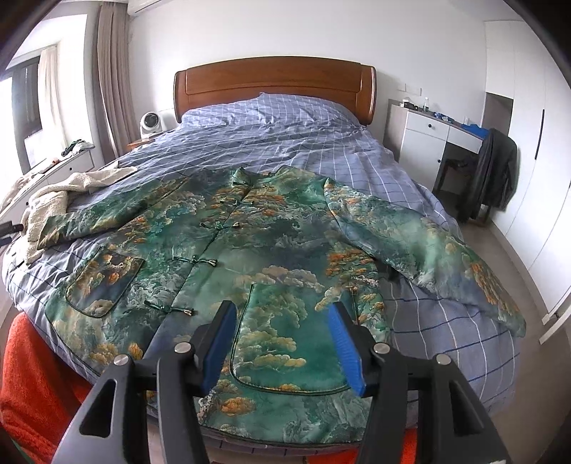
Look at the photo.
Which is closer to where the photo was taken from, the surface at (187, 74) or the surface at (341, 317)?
Checking the surface at (187, 74) against the surface at (341, 317), the one with less depth is the surface at (341, 317).
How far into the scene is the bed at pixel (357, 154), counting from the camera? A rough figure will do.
The estimated depth of the bed at pixel (357, 154) from the camera is 32in.
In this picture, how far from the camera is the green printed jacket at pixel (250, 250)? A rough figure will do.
The green printed jacket at pixel (250, 250) lies at roughly 13in from the camera.
